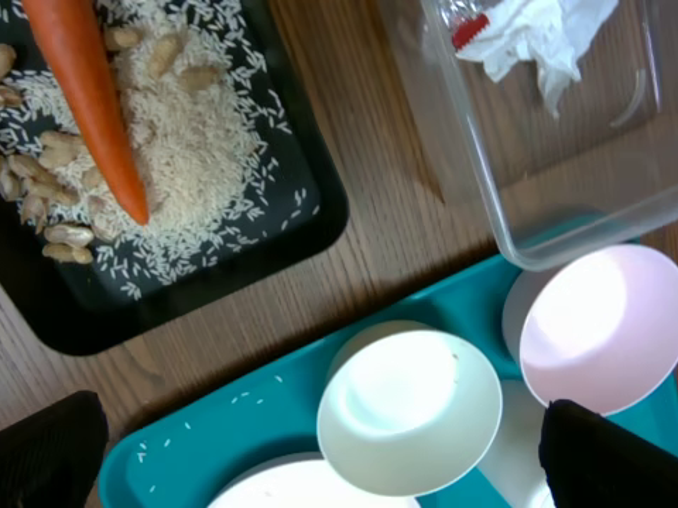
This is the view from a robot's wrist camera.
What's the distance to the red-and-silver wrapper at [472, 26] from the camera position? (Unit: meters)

0.251 m

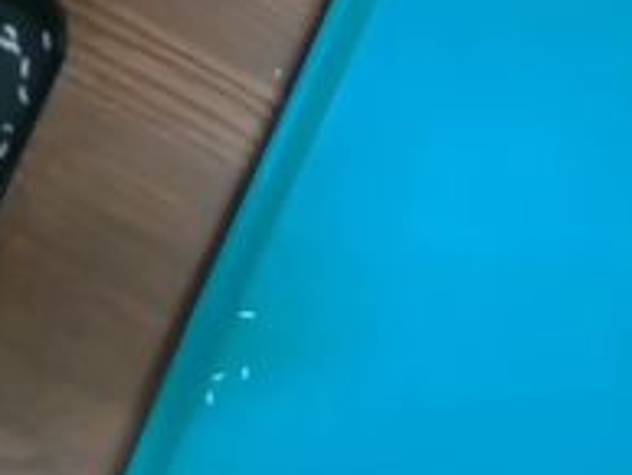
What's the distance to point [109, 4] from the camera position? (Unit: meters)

0.397 m

